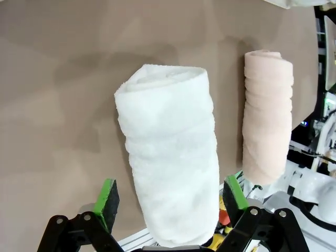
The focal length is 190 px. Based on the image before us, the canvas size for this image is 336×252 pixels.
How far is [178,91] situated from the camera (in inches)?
5.43

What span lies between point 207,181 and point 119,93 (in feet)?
0.379

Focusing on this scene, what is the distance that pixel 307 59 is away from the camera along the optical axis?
437 mm

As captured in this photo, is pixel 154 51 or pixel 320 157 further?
pixel 320 157

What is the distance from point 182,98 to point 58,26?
12.9 cm

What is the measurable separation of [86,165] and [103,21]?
0.475ft

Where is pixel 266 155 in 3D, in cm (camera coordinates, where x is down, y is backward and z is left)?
(4.1, -26.5, -15.2)

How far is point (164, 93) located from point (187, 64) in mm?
101

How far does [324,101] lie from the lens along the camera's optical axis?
44.16 inches

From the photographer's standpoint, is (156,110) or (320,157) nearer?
(156,110)

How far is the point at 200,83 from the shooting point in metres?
0.150

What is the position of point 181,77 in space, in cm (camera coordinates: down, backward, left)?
(-3.9, -14.3, -1.0)

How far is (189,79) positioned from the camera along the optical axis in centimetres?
14.2

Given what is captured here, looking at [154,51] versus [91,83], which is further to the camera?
[154,51]

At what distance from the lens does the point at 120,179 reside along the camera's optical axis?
20.9cm

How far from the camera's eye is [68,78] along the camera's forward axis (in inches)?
5.97

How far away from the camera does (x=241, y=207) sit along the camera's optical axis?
0.098m

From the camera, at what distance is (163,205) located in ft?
0.571

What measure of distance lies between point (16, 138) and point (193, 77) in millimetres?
168

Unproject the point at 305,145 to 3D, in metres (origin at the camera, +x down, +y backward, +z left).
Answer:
(0.158, -1.473, -1.301)

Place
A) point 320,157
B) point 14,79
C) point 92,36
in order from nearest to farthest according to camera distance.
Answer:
point 14,79 < point 92,36 < point 320,157

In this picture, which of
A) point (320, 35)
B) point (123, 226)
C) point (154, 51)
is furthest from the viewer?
point (320, 35)

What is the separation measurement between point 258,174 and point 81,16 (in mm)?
325
